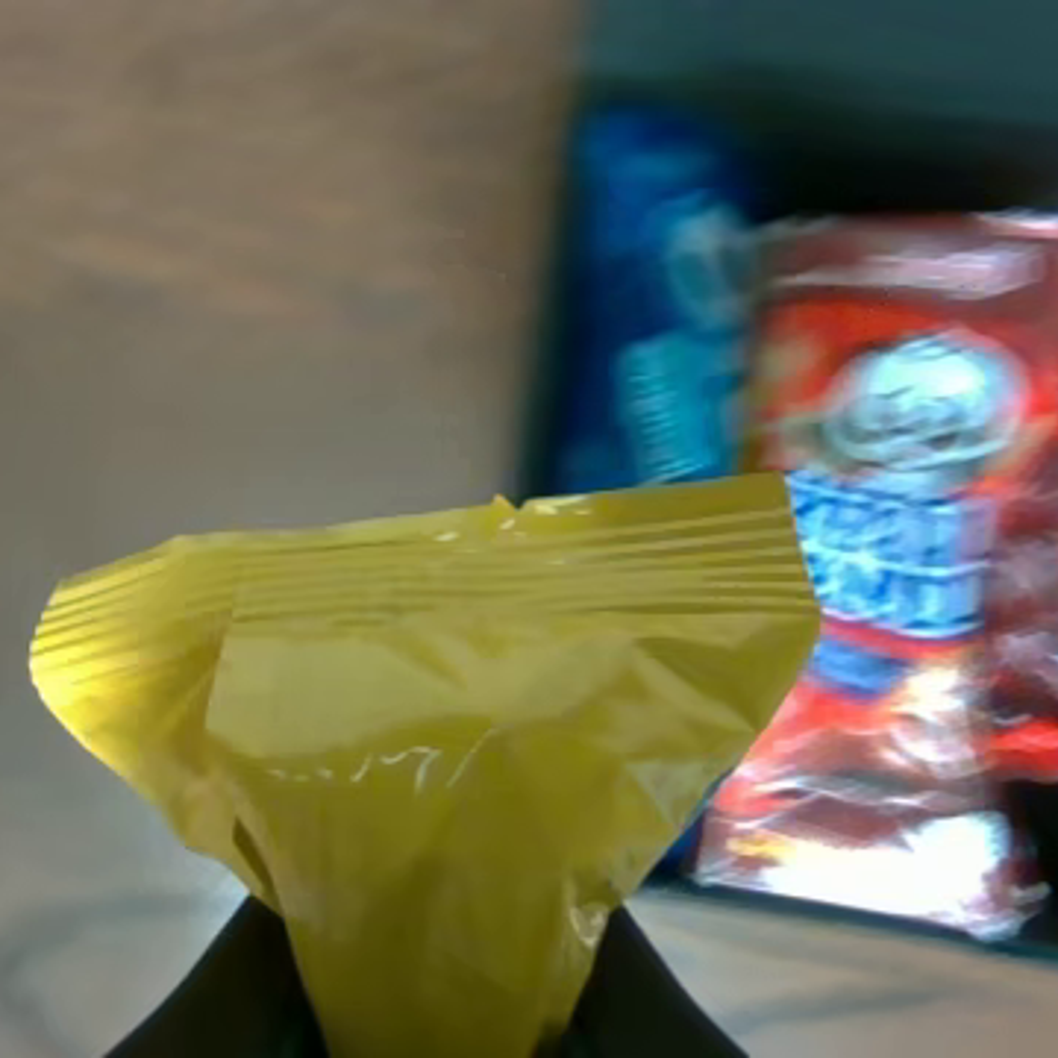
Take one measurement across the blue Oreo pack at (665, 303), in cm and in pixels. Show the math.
Actual size ≈ 3.9 cm
Endpoints: (567, 297), (743, 309)
Size in pixels = √((743 - 567)² + (309 - 297)²) = 176 px
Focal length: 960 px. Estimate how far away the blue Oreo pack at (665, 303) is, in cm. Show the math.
Distance from the camera = focal length × actual size / size in pixels = 960 × 3.9 / 176 = 21.3 cm
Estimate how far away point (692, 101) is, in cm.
21.3
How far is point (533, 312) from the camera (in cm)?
28.9
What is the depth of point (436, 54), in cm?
29.2
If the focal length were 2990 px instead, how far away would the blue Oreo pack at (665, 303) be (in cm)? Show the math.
Distance from the camera = focal length × actual size / size in pixels = 2990 × 3.9 / 176 = 66.3 cm
